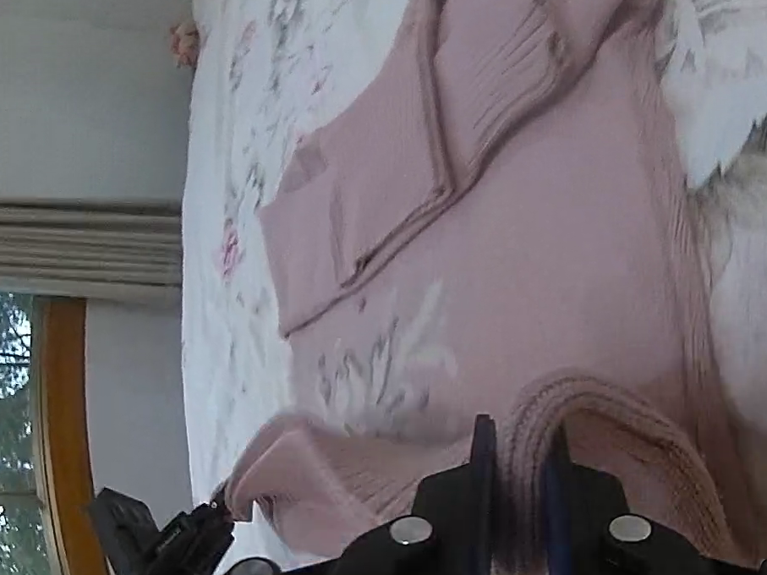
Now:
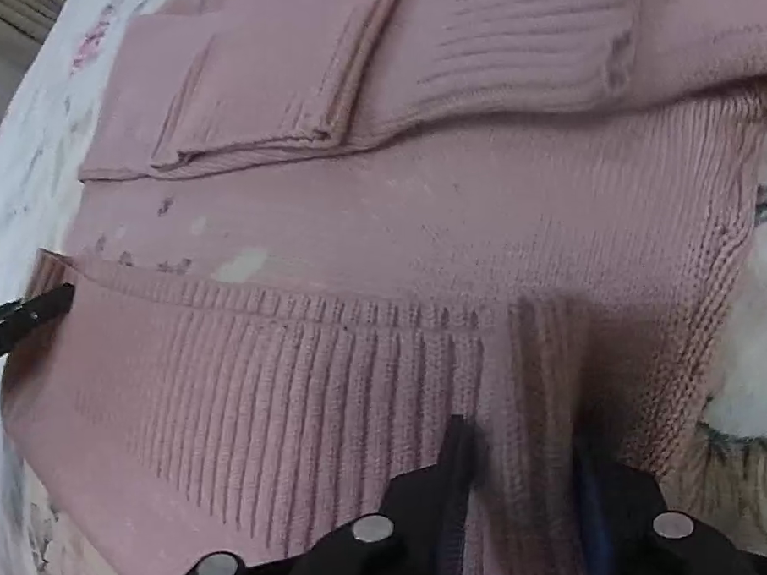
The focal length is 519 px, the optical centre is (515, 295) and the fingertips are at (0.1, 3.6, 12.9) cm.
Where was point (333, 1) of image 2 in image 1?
[399, 114]
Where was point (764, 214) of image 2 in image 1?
[663, 72]
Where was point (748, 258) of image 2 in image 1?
[663, 97]
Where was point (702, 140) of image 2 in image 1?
[614, 61]
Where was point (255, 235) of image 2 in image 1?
[430, 276]
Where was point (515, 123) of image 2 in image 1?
[532, 119]
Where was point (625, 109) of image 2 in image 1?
[576, 72]
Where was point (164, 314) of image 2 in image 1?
[394, 368]
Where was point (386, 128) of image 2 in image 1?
[472, 165]
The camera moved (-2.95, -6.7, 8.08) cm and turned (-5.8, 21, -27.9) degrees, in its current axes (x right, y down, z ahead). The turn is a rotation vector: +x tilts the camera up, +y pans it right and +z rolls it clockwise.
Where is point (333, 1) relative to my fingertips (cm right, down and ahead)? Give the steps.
In image 1: (399, 114)
Lens distortion: too large to triangulate
Depth ≈ 20.6 cm
Right of the camera ≈ -8.6 cm
Down from the camera ≈ -13.9 cm
Offset = (right, down, depth) - fingertips = (-8.6, -13.9, 20.6) - (0.1, 3.6, 12.9) = (-8.7, -17.5, 7.7) cm
Between the fingers? no
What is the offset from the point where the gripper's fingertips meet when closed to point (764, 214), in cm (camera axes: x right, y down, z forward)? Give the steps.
In image 1: (663, 72)
Lens distortion: large, but it mostly cancels out here
Without the rotation = (663, 72) rotated by (5.8, -21, 27.9) degrees = (574, 76)
Shift in x = 574 - 764 = -190 px
Pixels from centre = 574 - 515 = 59 px
Depth = (focal length × move right - pixels from centre × move ahead) / shift = (519 × (-2.95) - 59 × 8.08) / (-190) = (-1531.05 - 476.72) / (-190) = -2007.77 / (-190) = 10.6 cm
Right of the camera ≈ 5.6 cm
Down from the camera ≈ -1.8 cm
Offset = (right, down, depth) - fingertips = (5.6, -1.8, 10.6) - (0.1, 3.6, 12.9) = (5.5, -5.4, -2.3) cm
Between the fingers? no
